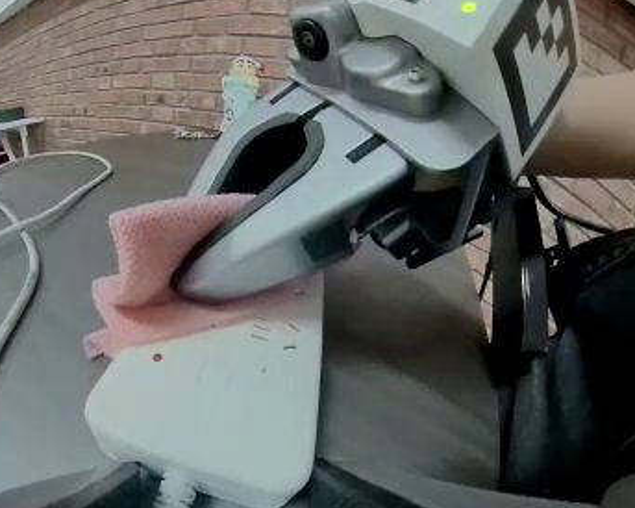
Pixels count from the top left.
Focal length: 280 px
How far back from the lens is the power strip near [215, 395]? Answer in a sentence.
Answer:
The power strip near [215, 395] has a depth from the camera of 8.6 centimeters.
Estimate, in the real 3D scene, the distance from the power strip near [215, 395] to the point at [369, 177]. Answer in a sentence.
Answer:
From the power strip near [215, 395] to the point at [369, 177] it is 10.5 centimeters.
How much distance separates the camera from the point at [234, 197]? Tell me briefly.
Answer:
The scene depth at the point at [234, 197] is 13.1 centimeters.
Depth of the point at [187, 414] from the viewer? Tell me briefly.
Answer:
The depth of the point at [187, 414] is 7.6 centimeters.
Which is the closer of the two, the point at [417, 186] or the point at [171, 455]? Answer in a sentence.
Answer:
Between the point at [171, 455] and the point at [417, 186], the nearer to the camera turns out to be the point at [171, 455].
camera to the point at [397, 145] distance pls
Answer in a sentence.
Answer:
Looking through the camera, the point at [397, 145] is about 12.2 centimeters away.
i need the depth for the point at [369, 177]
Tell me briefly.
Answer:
The depth of the point at [369, 177] is 12.1 centimeters.
